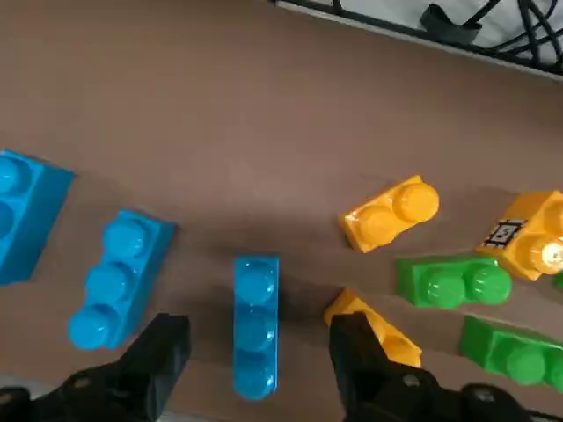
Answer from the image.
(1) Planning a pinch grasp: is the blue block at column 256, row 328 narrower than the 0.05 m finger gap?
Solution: yep
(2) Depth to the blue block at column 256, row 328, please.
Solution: around 0.216 m
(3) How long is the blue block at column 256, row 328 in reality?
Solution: around 0.091 m
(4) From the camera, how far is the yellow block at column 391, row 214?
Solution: around 0.225 m
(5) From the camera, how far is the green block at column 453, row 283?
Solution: around 0.225 m
